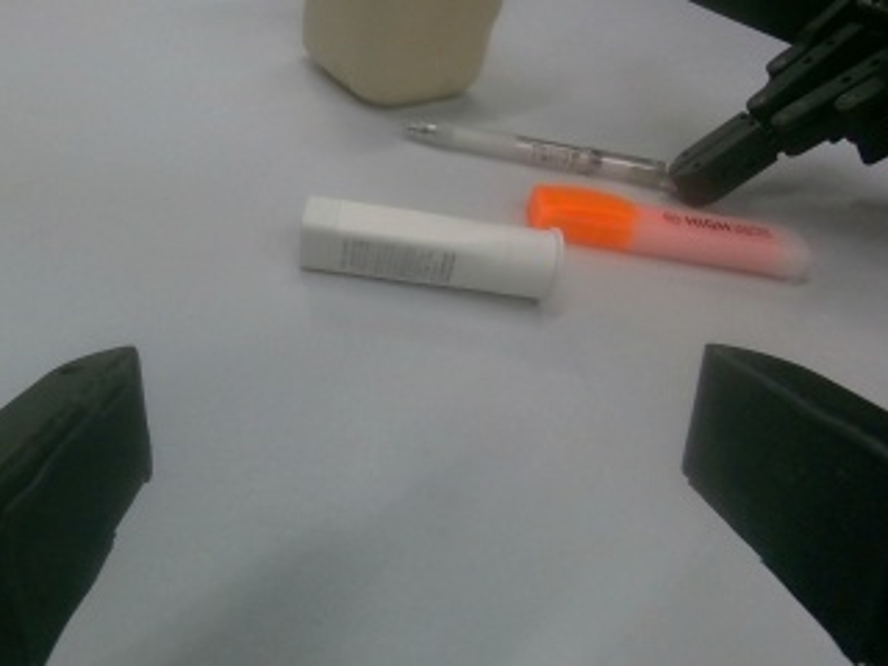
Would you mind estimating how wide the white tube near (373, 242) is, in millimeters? 24 millimeters, roughly.
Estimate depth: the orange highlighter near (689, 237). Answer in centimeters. 24.5 centimeters or so.
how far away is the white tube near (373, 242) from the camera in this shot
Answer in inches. The depth is 7.9 inches.
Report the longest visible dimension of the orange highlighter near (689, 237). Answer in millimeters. close to 120 millimeters
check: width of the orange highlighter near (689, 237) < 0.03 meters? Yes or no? Yes.
